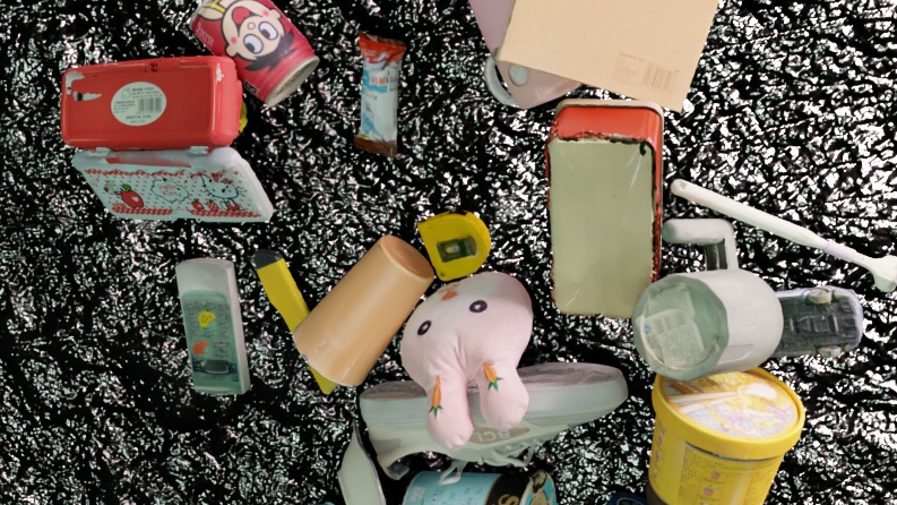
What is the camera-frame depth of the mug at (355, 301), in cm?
91.6
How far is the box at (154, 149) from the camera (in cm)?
89.9
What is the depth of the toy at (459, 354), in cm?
86.2
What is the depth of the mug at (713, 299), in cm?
79.8
